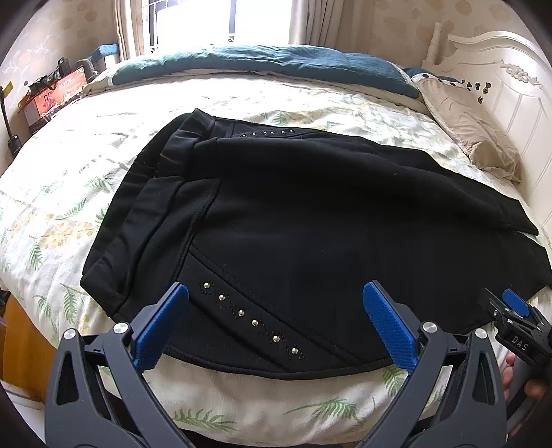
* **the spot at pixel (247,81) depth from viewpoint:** 54.4 cm.
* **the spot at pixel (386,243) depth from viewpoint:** 18.8 cm.
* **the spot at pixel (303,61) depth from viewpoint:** 57.9 cm.
